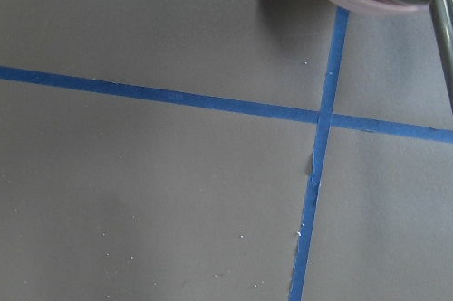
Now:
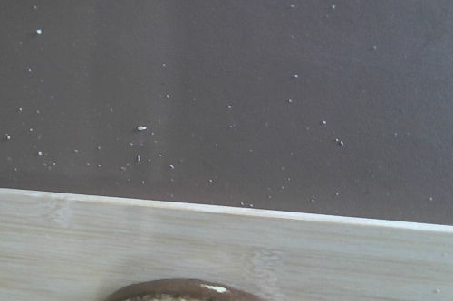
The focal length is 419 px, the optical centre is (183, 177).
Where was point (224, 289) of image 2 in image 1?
out of view
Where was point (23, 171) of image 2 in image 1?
out of view
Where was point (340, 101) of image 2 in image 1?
out of view
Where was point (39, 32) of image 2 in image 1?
out of view
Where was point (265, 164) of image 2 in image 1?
out of view
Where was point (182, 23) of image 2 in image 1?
[38, 256]
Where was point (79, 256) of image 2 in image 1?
out of view
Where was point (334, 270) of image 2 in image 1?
out of view
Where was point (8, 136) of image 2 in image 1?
out of view
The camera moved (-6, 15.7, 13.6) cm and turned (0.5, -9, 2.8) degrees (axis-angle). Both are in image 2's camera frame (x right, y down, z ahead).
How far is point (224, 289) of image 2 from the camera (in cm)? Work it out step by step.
Same point in image 1: out of view, so can't triangulate
Estimated depth ≈ 20.3 cm
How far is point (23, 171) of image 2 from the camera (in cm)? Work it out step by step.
Same point in image 1: out of view, so can't triangulate
Estimated depth ≈ 24.5 cm
